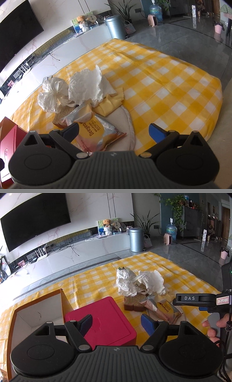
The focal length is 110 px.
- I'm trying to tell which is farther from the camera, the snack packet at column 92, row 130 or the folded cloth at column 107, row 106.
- the folded cloth
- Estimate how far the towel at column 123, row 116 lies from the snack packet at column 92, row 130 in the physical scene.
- about 7.1 centimetres
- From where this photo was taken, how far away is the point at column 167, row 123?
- about 19.0 centimetres
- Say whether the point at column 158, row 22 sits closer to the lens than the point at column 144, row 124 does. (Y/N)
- N
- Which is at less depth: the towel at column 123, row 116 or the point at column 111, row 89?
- the towel at column 123, row 116
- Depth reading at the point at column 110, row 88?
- about 27.3 centimetres
